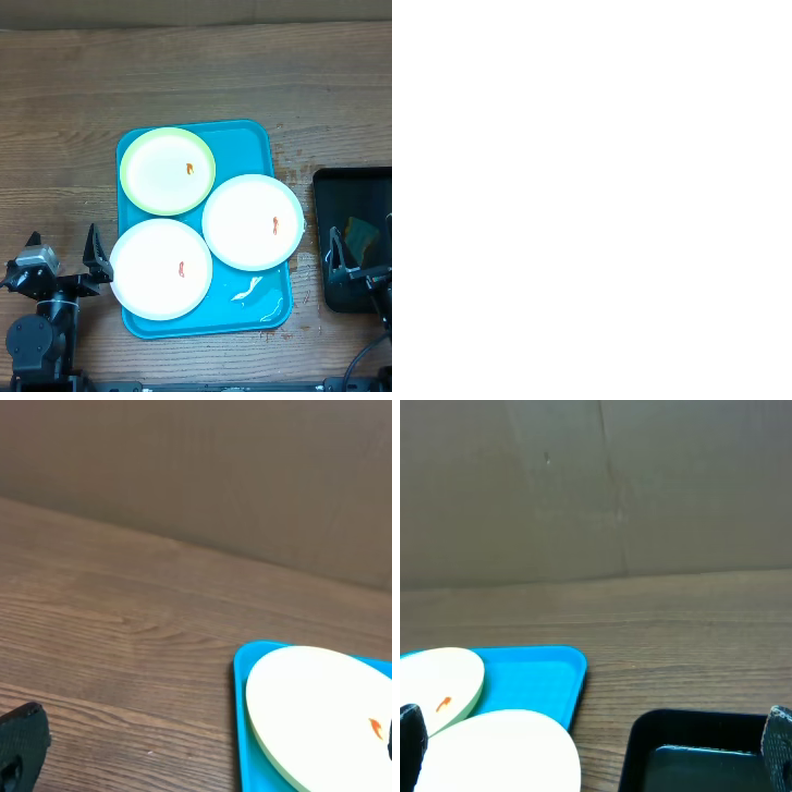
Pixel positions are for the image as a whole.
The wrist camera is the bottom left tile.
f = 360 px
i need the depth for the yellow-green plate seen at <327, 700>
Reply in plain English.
The camera sees the yellow-green plate seen at <327, 700> at a depth of 0.348m.
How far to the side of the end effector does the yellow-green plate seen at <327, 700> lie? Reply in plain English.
Taken left-right from the claw, the yellow-green plate seen at <327, 700> is located 0.107m right.
